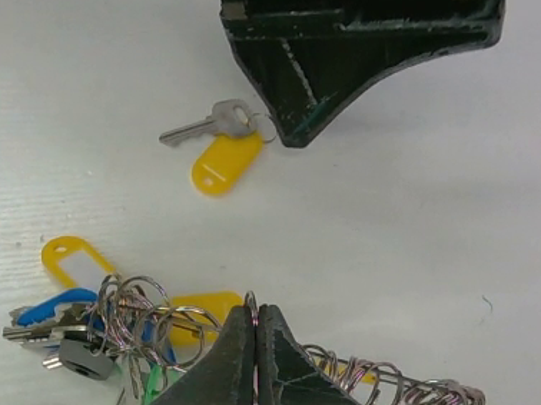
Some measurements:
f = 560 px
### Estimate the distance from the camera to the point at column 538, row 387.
Seen from the camera, the point at column 538, row 387 lies at a depth of 31.2 cm.

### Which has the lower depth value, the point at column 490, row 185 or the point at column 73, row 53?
Out of the point at column 490, row 185 and the point at column 73, row 53, closest to the camera is the point at column 73, row 53.

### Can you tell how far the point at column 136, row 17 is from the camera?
In camera coordinates, the point at column 136, row 17 has a depth of 30.7 cm.

